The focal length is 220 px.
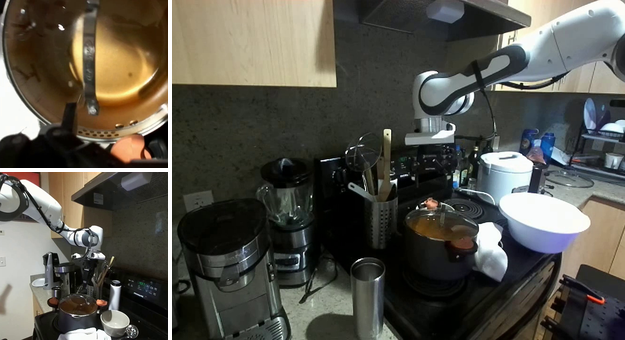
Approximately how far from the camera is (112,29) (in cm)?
36.4

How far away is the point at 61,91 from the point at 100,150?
0.918 ft

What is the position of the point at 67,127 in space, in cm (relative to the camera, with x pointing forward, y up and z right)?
(12.5, -2.4, -0.9)

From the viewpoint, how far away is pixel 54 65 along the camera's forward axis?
368 millimetres

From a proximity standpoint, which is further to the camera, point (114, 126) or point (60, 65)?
point (60, 65)

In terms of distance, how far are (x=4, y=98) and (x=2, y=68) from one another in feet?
0.16

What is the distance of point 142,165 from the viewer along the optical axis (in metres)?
0.09

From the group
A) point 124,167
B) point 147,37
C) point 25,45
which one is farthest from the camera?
point 147,37

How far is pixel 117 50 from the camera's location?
0.37 meters

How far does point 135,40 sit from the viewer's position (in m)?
0.36

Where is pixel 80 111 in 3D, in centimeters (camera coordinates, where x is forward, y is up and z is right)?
(35.5, -4.4, -0.6)

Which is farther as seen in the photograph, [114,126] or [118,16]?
[118,16]

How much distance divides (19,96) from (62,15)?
0.468 ft

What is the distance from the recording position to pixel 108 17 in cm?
35.9

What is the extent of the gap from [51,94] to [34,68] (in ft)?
0.16

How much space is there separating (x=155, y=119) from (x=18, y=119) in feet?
0.70

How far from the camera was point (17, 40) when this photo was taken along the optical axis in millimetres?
287

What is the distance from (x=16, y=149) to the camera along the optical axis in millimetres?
102

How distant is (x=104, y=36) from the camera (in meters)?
0.37

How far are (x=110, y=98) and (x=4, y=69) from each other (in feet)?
0.58

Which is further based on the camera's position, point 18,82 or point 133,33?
point 133,33

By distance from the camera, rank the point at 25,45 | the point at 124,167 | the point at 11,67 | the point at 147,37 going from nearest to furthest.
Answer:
the point at 124,167
the point at 11,67
the point at 25,45
the point at 147,37

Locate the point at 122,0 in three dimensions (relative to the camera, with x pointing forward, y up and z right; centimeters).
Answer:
(33.7, 12.7, 5.8)
